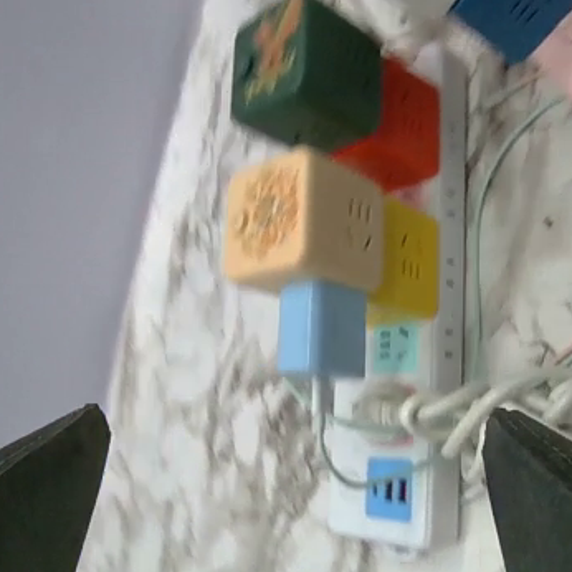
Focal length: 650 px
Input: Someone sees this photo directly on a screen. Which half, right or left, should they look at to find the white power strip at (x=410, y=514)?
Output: right
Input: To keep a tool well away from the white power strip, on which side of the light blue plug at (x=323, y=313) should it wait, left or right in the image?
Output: left
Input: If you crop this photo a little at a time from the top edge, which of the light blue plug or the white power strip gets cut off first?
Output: the light blue plug
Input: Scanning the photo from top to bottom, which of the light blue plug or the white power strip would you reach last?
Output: the white power strip
